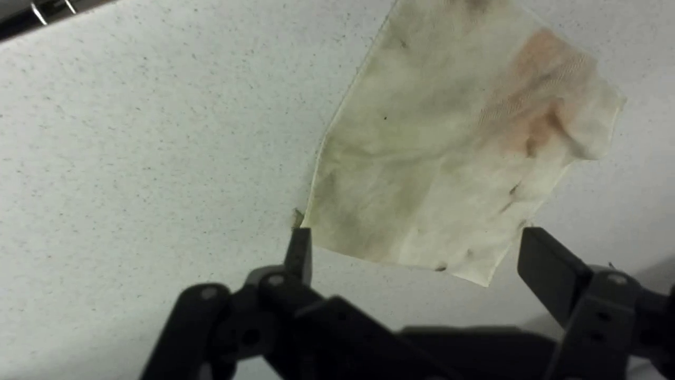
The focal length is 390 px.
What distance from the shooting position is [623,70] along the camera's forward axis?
0.38 metres

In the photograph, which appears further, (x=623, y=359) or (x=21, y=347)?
(x=21, y=347)

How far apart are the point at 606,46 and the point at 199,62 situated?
0.36 metres

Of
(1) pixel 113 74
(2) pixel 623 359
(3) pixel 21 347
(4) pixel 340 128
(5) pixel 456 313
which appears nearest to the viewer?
(2) pixel 623 359

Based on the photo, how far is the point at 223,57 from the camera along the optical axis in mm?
278

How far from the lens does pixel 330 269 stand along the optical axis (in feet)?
1.39

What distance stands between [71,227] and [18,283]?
7.7 cm

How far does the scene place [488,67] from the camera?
0.34 meters

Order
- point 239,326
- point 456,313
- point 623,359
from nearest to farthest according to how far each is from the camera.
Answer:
point 623,359 < point 239,326 < point 456,313

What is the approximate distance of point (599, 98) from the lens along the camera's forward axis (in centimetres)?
38.8

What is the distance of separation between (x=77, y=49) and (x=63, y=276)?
8.03 inches

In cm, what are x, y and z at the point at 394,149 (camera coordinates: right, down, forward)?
(5.1, -3.8, 35.6)

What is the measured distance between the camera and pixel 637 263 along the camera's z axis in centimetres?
60.3

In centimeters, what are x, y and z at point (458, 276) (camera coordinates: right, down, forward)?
(15.0, 10.7, 48.5)

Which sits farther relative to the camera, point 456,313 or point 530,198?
point 456,313

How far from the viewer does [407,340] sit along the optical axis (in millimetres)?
89

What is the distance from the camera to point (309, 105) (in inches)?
12.37

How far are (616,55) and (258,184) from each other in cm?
35.7

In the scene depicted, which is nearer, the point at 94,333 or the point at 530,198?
the point at 94,333

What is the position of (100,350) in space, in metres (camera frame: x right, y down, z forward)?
(-0.249, 0.167, 0.404)

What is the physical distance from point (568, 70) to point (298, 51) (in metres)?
0.25

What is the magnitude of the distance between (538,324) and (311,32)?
588mm

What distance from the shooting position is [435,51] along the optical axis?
0.32 m
